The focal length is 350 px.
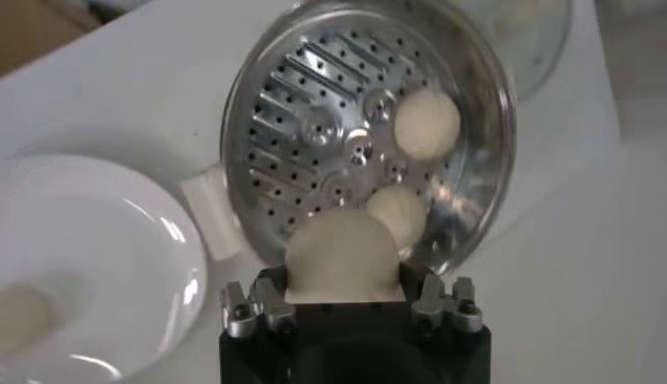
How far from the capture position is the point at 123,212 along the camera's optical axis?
0.456 meters

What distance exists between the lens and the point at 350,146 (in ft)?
1.272

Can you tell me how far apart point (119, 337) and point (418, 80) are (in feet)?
1.717

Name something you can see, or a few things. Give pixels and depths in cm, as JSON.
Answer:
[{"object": "perforated tray", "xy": [303, 125], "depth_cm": 36.7}, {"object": "cream-white baozi", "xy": [343, 252], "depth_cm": 23.0}]

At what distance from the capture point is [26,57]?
102.9cm

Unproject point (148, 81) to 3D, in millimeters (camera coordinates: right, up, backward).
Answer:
(-239, 143, -451)

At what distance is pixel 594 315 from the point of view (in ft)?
2.266

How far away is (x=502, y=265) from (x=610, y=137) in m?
0.344

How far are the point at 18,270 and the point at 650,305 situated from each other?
1.122 metres

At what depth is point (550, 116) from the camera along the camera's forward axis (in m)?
0.632

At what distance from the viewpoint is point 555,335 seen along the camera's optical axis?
682 mm

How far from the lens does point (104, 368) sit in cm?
48.0

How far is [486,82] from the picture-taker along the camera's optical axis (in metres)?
0.361

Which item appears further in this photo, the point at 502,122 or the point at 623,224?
the point at 623,224

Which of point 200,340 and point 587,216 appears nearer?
point 200,340

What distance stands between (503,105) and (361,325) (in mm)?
306

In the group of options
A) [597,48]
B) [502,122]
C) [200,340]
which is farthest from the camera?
[597,48]

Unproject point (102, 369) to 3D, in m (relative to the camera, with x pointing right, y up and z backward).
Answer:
(-0.321, -0.247, -0.480)
